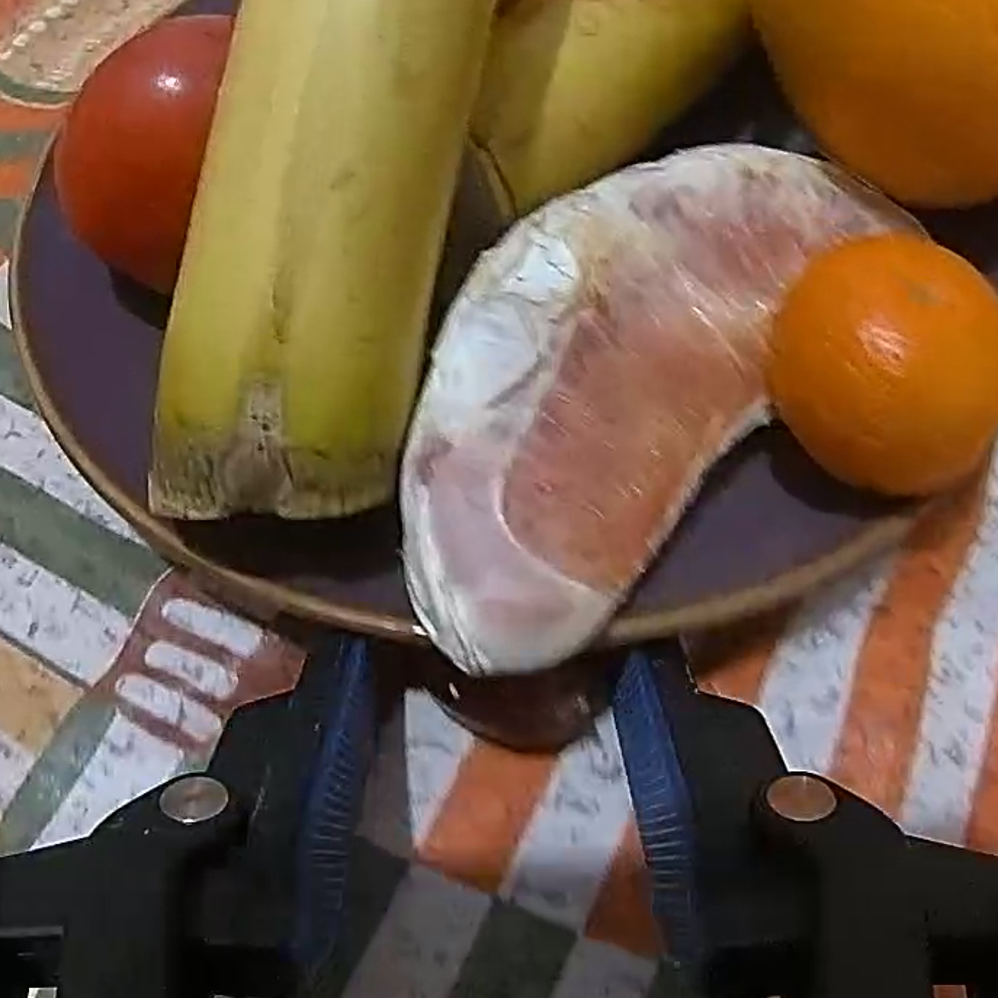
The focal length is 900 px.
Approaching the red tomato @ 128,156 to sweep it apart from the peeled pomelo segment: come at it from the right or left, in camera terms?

right

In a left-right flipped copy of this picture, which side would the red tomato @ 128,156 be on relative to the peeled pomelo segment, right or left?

right

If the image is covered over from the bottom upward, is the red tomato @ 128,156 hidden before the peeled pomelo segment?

no

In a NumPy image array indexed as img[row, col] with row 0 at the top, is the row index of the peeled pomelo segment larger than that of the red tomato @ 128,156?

yes

